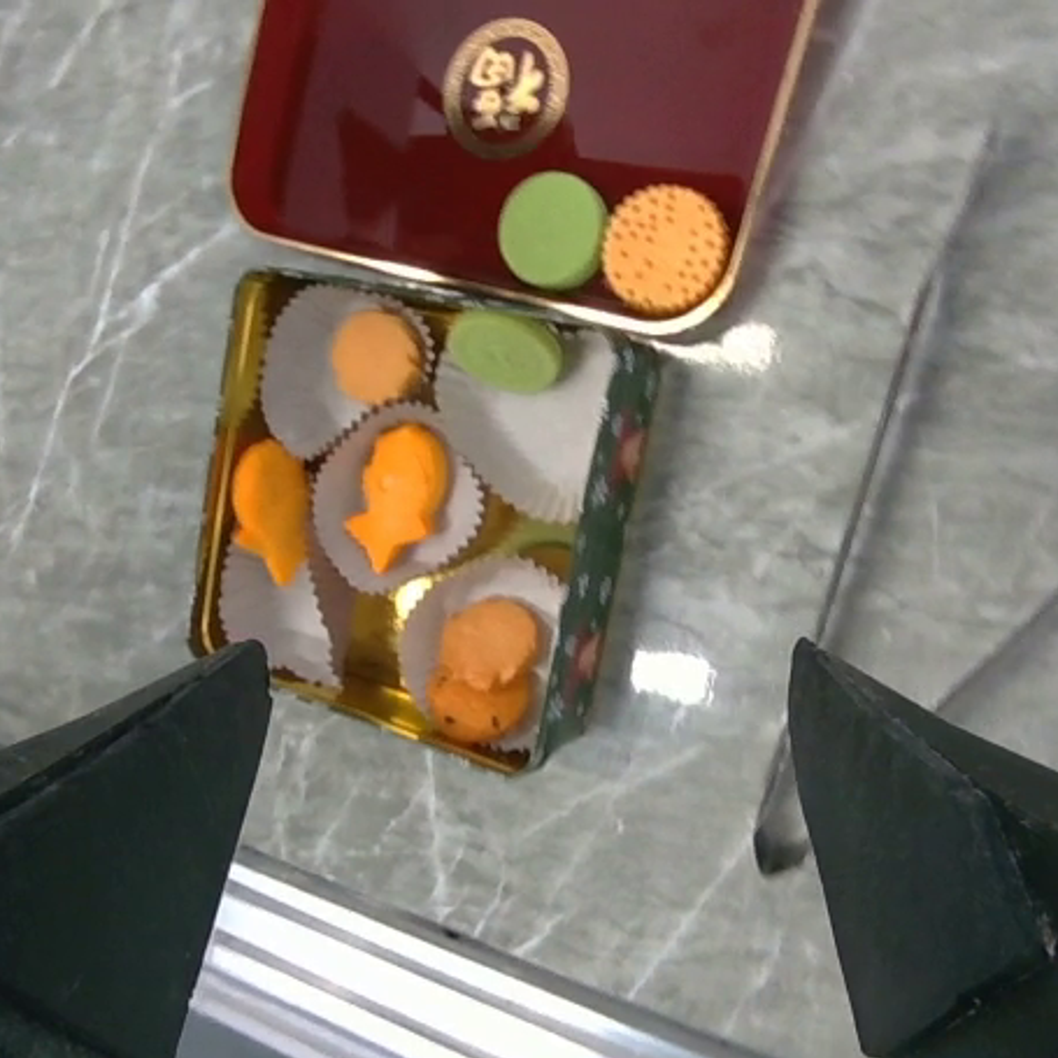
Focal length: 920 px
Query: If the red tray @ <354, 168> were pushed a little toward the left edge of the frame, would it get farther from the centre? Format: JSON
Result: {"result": "yes"}
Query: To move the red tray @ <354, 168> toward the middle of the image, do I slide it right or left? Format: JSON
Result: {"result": "right"}
